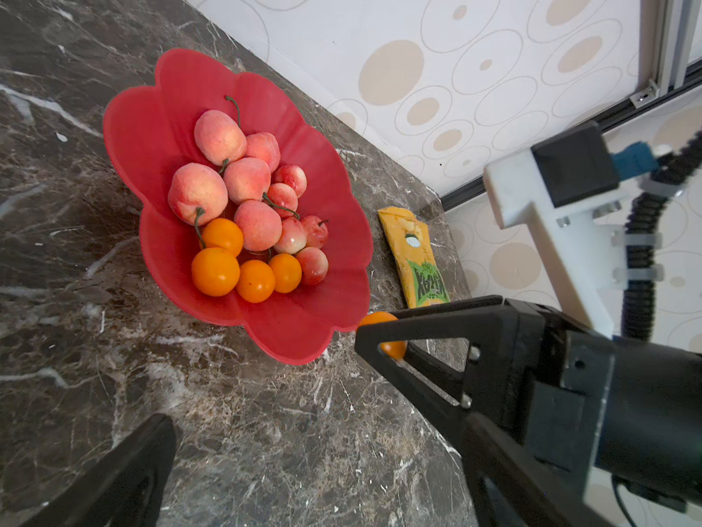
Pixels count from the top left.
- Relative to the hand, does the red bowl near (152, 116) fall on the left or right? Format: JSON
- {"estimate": "left"}
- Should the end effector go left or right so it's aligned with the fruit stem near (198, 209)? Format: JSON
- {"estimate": "left"}
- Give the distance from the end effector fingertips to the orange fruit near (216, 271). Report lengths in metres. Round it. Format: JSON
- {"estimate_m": 0.13}
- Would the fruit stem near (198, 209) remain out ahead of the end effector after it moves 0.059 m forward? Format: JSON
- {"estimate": true}
